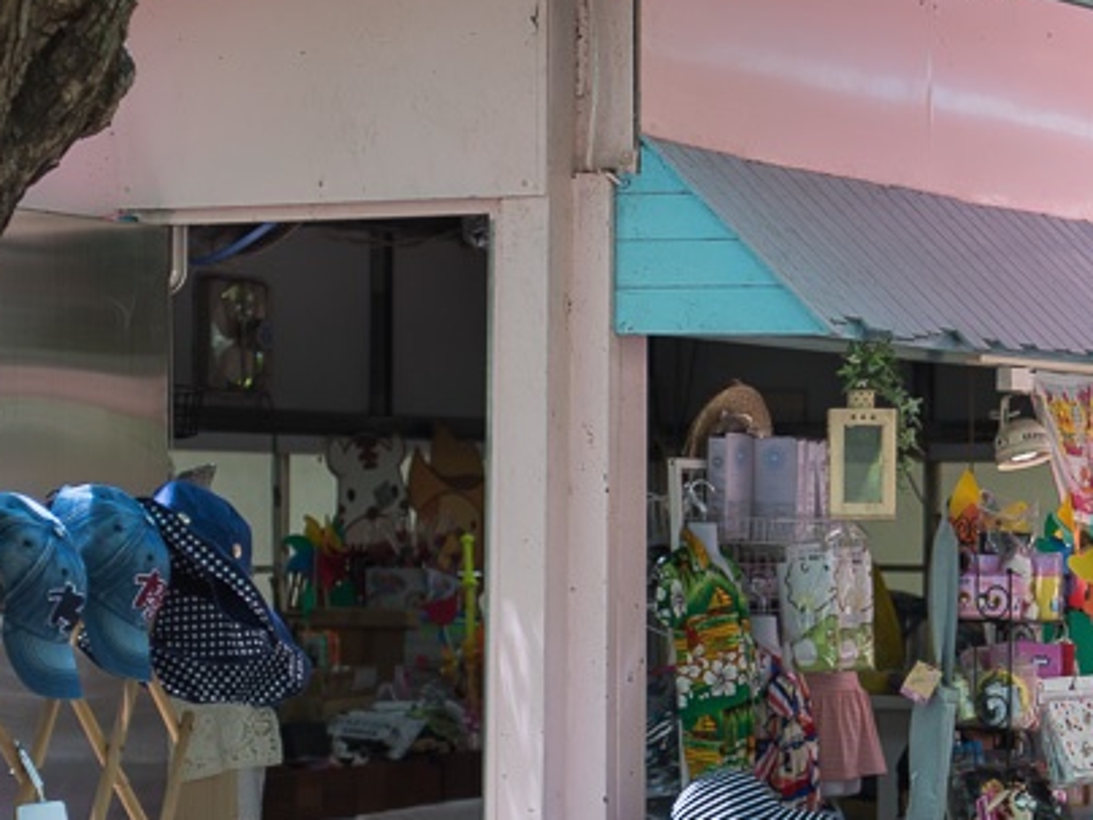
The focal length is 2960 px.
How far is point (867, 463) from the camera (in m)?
7.836
